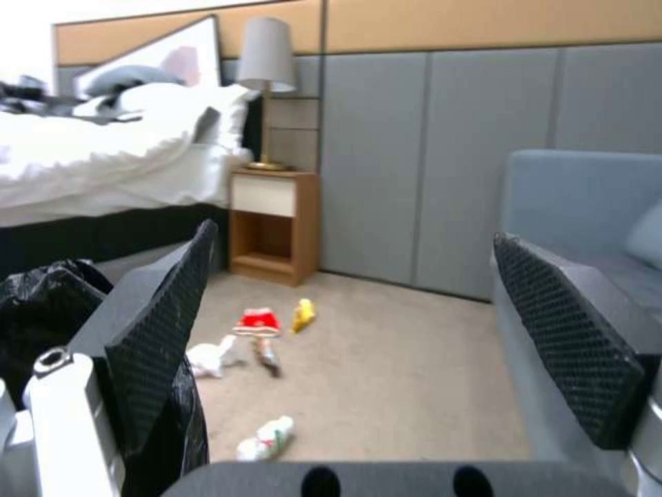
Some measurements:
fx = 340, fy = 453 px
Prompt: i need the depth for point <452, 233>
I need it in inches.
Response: About 66.2 inches from the camera.

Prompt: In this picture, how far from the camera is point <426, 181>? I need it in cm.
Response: 169.1 centimeters or so.

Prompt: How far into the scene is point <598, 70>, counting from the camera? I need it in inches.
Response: That's 56.3 inches.

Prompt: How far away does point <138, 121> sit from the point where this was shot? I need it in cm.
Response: I'd say 126.7 centimeters.

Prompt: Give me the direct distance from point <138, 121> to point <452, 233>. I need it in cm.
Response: Straight line: 142.5 centimeters.

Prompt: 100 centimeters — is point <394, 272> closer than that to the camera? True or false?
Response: False.

